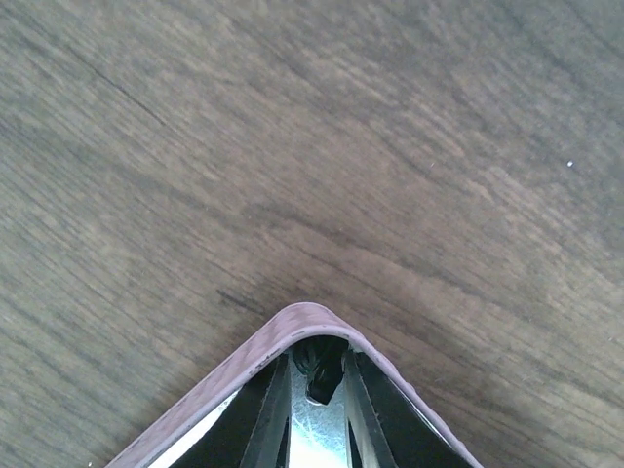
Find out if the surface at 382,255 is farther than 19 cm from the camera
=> no
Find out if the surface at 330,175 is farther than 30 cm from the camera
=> no
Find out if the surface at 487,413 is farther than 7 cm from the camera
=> yes
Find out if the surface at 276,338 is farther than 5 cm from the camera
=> yes
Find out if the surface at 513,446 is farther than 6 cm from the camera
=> yes
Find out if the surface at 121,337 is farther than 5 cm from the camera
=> yes
